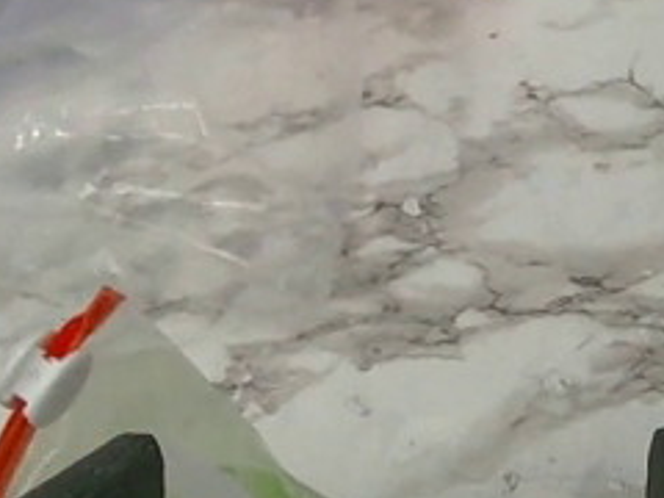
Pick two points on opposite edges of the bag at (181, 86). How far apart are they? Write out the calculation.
True span ~ 19.8 cm
Edge pixels: (2, 14), (352, 155)
Span in the image = sqrt((352 - 2)**2 + (155 - 14)**2) = 377 px
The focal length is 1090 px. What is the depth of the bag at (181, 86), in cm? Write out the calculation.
Distance = focal length * true span / span in the image = 1090 * 19.8 / 377 = 57.2 cm
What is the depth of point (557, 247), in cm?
47.4
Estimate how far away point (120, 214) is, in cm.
57.7
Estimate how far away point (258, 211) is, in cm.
54.4
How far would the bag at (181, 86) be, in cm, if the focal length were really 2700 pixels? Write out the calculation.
Distance = focal length * true span / span in the image = 2700 * 19.8 / 377 = 141.8 cm
